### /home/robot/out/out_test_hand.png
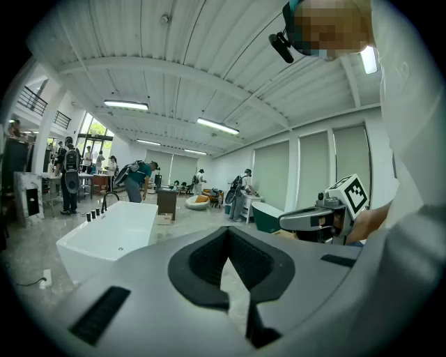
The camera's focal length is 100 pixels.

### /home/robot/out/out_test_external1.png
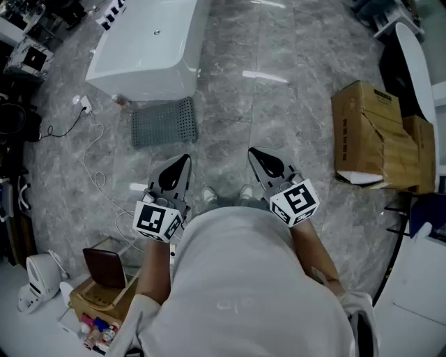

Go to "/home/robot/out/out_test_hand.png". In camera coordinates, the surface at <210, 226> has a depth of 2.47 m.
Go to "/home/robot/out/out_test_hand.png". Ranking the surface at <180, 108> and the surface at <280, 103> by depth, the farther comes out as the surface at <180, 108>.
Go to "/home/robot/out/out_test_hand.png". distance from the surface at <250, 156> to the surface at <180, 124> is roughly 2.72 m
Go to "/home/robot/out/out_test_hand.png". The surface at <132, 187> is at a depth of 1.84 m.
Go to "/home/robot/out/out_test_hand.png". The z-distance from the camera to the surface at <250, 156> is 3.97 m.
